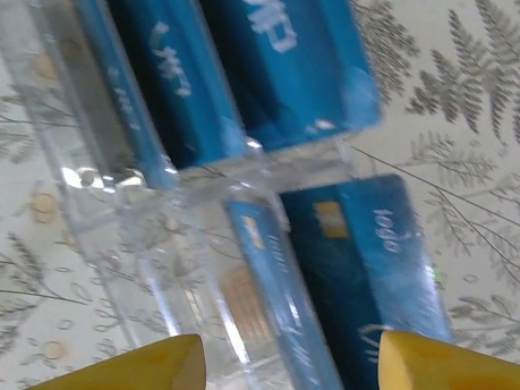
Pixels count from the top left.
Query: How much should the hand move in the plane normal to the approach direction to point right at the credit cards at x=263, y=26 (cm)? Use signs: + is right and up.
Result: -0.7, 6.1
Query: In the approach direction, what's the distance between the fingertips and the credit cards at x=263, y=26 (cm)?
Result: 4.8
